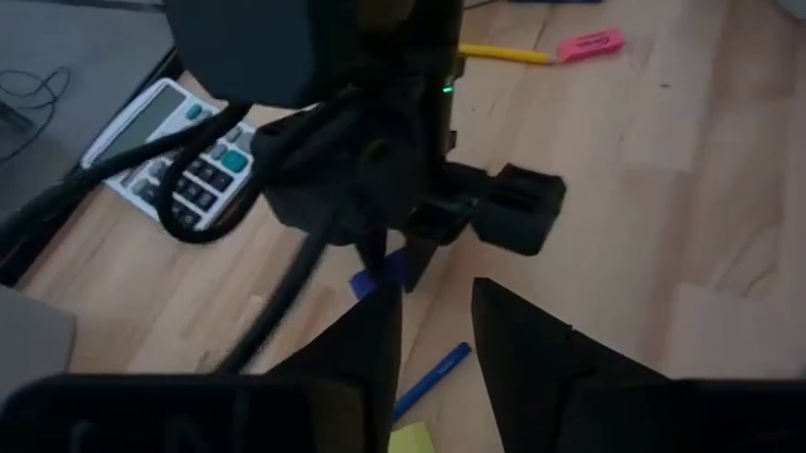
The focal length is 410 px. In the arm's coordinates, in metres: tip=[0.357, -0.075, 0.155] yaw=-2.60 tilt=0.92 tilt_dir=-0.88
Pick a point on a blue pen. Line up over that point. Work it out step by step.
Blue pen: at (457, 354)
Where the gripper would land: (478, 401)
Error right in the image: about -0.010 m
Error up in the image: about 0.027 m
Image right, in the arm's axes = (cos(yaw), sin(yaw)) = (cos(-2.60), sin(-2.60)) = (-0.857, -0.516)
Image up, in the arm's axes = (-sin(yaw), cos(yaw)) = (0.516, -0.857)
Move = error right * image right + error up * image up = -0.010 * (-0.857, -0.516) + 0.027 * (0.516, -0.857) = (0.023, -0.018) m
New position = tip + move = (0.357, -0.075) + (0.023, -0.018) = (0.380, -0.093) m
Length of the move = sqrt(0.023^2 + (-0.018)^2) = 0.029 m
Lined up to begin with (within 0.02 m)? 0.029 >= 0.02, so no
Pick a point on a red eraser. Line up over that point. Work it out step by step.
Red eraser: at (602, 43)
Where the gripper would land: (478, 401)
Error right in the image: about 0.130 m
Error up in the image: about 0.268 m
Image right, in the arm's axes = (cos(yaw), sin(yaw)) = (cos(-2.60), sin(-2.60)) = (-0.857, -0.516)
Image up, in the arm's axes = (-sin(yaw), cos(yaw)) = (0.516, -0.857)
Move = error right * image right + error up * image up = 0.130 * (-0.857, -0.516) + 0.268 * (0.516, -0.857) = (0.027, -0.297) m
New position = tip + move = (0.357, -0.075) + (0.027, -0.297) = (0.384, -0.372) m
Length of the move = sqrt(0.027^2 + (-0.297)^2) = 0.298 m
Lined up to begin with (within 0.02 m)? 0.298 >= 0.02, so no
